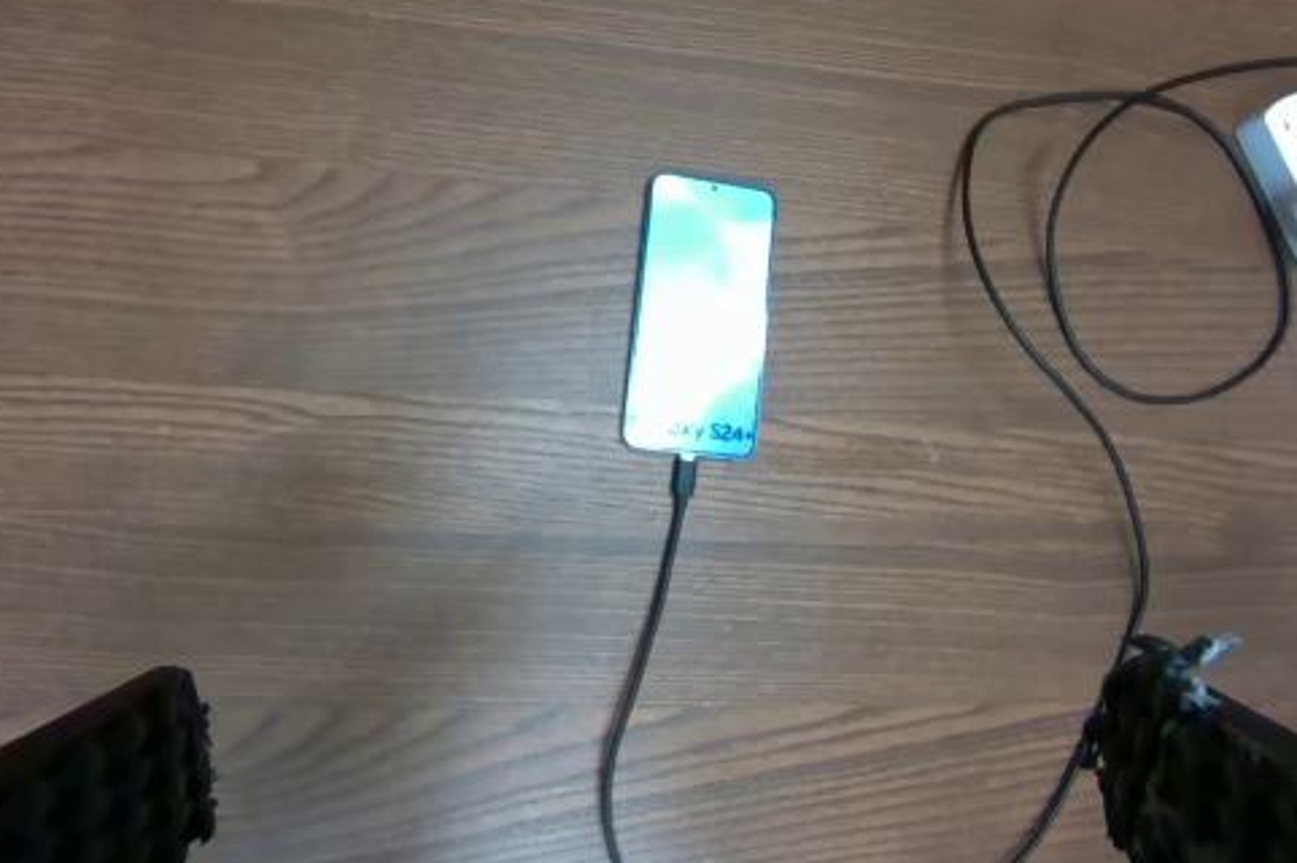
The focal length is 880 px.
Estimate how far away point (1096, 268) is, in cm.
55.4
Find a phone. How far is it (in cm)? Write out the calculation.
Location: (697, 354)
Opposite edges: (687, 453), (717, 182)
Size in pixels = sqrt((717 - 687)^2 + (453 - 182)^2) = 273 px
Actual size ≈ 15.5 cm
Depth = focal length * actual size / size in pixels = 880 * 15.5 / 273 = 50.0 cm
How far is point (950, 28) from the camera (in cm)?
55.2
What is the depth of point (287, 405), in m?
0.45
